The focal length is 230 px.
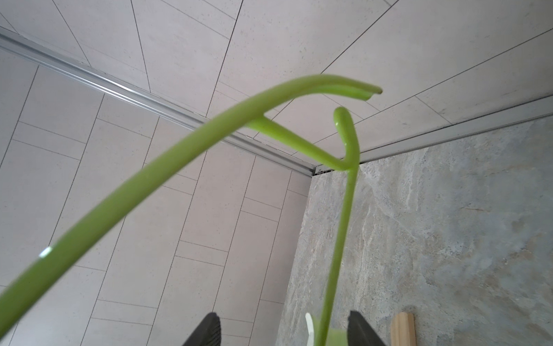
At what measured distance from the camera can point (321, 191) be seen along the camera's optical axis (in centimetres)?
62.3

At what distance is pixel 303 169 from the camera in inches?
28.88

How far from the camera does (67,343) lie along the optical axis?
1.608ft

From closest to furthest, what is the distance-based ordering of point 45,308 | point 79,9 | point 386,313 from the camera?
1. point 386,313
2. point 79,9
3. point 45,308

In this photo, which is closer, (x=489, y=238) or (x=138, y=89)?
(x=489, y=238)

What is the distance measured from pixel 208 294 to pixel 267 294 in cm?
16.6

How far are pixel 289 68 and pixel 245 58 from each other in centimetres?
7.0

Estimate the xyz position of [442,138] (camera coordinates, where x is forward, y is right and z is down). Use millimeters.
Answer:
(361, 258, -49)

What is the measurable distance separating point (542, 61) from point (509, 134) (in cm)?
7.4

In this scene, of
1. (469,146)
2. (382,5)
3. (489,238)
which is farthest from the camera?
(469,146)

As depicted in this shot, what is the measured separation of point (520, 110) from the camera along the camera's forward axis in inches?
10.80

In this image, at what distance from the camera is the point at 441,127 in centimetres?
37.9

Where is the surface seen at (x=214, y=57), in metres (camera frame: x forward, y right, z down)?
(0.390, -0.101, -0.173)

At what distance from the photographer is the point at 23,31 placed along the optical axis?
475 mm

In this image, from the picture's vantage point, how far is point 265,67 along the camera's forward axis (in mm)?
377

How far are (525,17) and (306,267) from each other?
523 millimetres

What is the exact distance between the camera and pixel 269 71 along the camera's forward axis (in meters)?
0.384

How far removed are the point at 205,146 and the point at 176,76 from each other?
467 millimetres

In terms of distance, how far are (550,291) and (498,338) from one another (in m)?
0.064

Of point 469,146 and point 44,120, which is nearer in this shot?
point 469,146

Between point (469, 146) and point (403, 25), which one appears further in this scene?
point (469, 146)

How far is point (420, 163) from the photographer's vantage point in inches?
14.76

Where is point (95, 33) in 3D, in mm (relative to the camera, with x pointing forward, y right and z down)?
(418, -310, -221)
